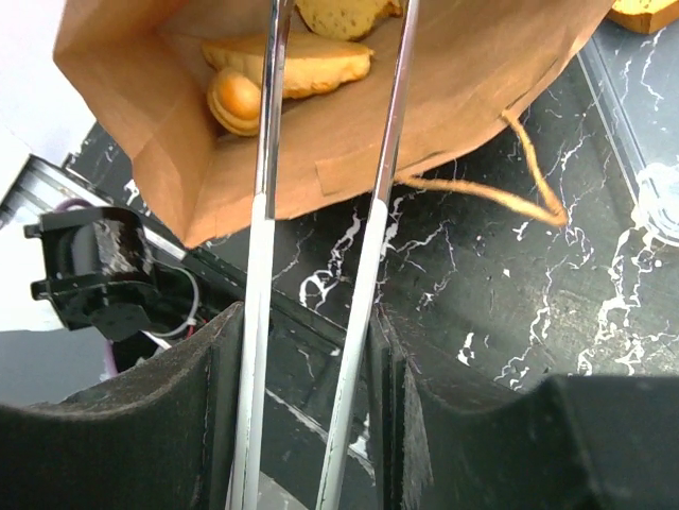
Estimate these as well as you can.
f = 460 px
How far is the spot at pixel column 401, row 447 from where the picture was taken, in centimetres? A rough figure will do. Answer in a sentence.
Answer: That's 10 centimetres.
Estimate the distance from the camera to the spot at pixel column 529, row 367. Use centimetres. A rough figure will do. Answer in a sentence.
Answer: It's 32 centimetres away.
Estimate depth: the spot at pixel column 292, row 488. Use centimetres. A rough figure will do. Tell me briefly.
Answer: About 35 centimetres from the camera.
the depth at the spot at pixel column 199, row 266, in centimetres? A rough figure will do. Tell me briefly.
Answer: 45 centimetres or so.
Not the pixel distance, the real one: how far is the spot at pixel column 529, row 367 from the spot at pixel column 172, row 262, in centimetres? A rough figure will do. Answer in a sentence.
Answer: I'd say 34 centimetres.
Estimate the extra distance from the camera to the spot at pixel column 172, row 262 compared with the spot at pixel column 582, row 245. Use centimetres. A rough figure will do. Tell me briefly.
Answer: Close to 12 centimetres.
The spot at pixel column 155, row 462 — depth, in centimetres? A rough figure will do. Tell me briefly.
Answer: Estimated at 7 centimetres.
